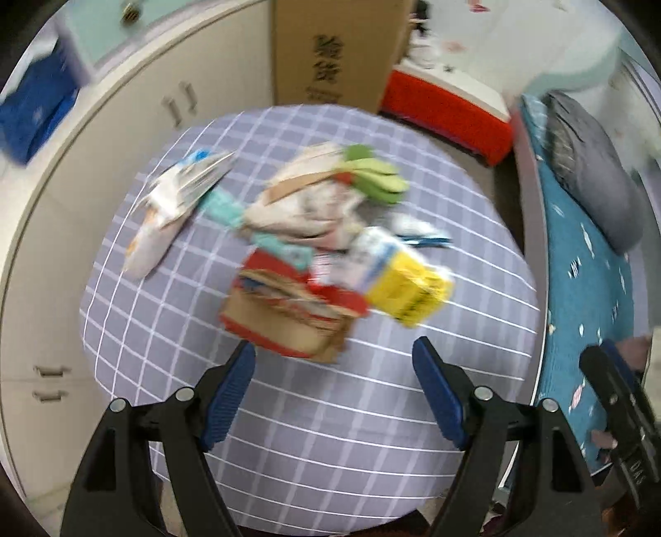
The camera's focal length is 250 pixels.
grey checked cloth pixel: (x=173, y=330)
